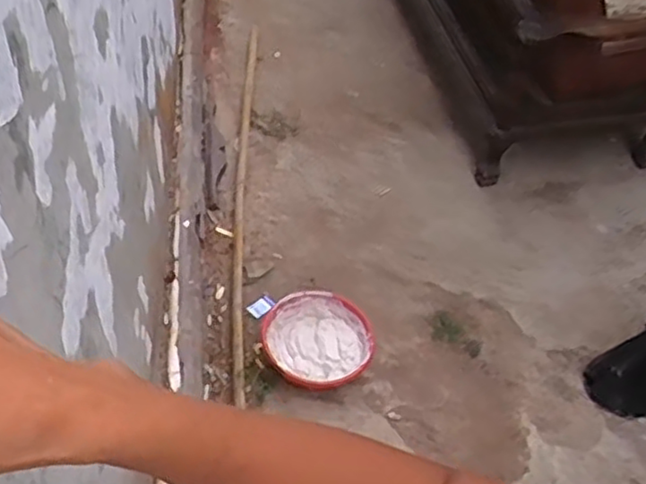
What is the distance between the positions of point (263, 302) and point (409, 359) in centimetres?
38.8

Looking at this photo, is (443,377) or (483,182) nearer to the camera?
(443,377)

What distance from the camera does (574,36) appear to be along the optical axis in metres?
1.866

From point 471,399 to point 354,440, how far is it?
131.2 cm

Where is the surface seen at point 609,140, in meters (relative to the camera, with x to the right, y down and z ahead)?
(0.854, -0.305, 2.101)

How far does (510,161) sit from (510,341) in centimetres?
64.8

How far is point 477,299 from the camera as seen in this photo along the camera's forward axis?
5.886 ft

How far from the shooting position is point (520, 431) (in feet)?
5.173

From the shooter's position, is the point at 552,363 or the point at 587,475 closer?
the point at 587,475

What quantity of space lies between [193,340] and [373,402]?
17.43 inches

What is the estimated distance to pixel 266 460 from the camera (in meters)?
0.317

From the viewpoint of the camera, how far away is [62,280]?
850mm

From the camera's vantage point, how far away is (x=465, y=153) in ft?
7.043

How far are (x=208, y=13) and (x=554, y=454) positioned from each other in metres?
1.960

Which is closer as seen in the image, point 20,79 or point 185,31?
point 20,79

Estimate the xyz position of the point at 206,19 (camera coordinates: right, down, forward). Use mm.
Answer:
(-443, -848, 2600)

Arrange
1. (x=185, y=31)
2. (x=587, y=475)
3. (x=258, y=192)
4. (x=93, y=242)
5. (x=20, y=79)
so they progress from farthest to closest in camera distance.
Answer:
1. (x=185, y=31)
2. (x=258, y=192)
3. (x=587, y=475)
4. (x=93, y=242)
5. (x=20, y=79)

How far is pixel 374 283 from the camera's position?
5.963 feet

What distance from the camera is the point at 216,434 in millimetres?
307

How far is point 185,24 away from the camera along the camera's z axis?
2.510m

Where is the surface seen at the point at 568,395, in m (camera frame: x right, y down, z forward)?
(0.578, 0.364, 1.657)

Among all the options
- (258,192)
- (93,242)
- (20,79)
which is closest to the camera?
(20,79)

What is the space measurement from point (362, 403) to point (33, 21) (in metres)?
1.096
